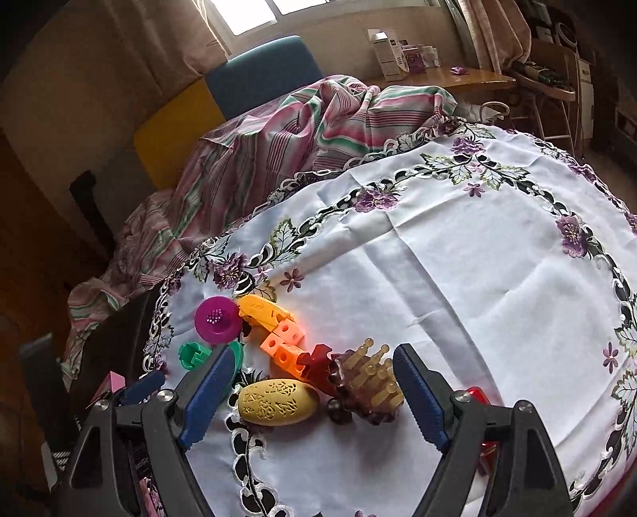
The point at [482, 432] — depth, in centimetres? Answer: 5 cm
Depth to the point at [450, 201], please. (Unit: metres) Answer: 0.27 m
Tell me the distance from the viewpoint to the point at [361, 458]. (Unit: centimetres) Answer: 15 cm
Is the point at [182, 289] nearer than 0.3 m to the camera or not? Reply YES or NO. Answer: NO
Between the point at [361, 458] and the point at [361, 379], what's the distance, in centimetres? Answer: 8 cm
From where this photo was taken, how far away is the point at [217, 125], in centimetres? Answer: 69 cm
